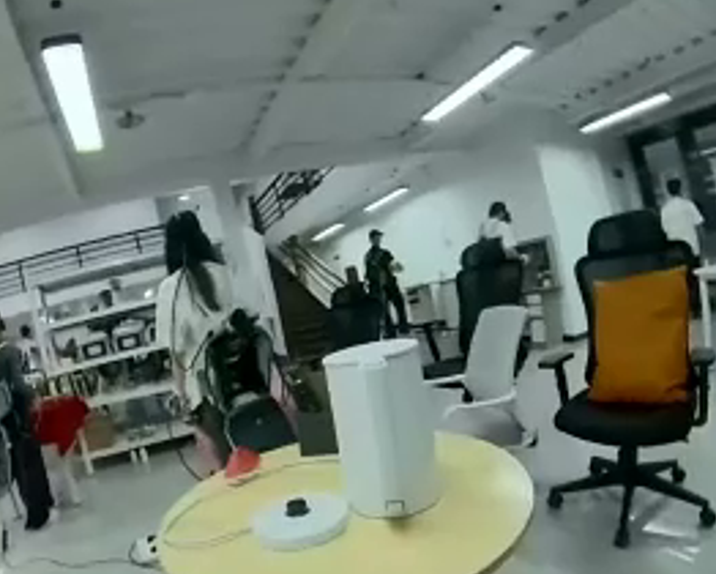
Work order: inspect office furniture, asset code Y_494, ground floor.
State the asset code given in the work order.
The asset code in the work order is Y_494.
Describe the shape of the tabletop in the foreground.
The tabletop is round.
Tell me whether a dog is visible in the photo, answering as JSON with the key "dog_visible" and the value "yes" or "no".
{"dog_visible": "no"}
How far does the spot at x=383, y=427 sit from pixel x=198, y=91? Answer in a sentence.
My estimate is 3.09 meters.
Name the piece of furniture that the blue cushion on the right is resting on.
The cushion is orange rather than blue, and it is resting on a black office chair.
